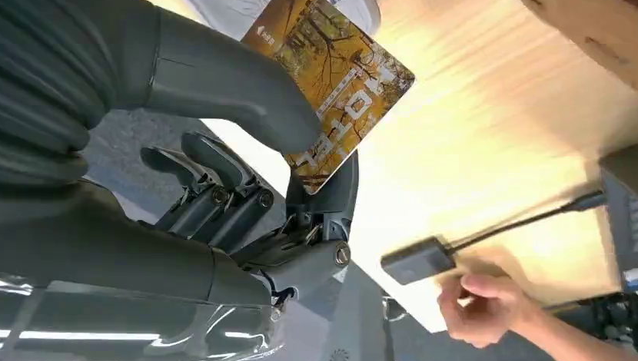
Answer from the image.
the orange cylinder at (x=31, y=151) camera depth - Not in view.
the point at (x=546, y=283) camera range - 42.7 cm.
